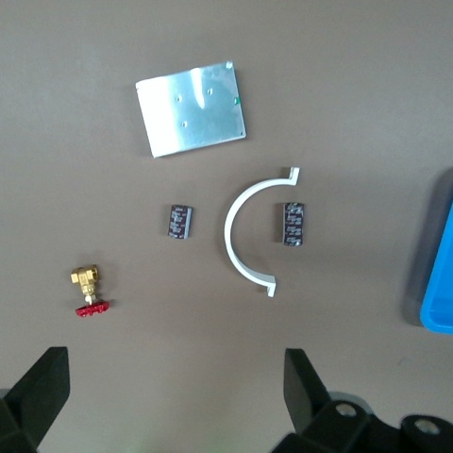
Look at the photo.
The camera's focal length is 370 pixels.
left/right distance from the fingertips to the white curved hook
Give it in inches. Roughly is fine. right 4
Is the white curved hook still farther away than 9 inches along the line the tool tip is pointing? Yes.
What's the fingertip-to-target distance if the target is the small dark component near <180, 212> in inches? Roughly is fine. Leave out the unit. 15
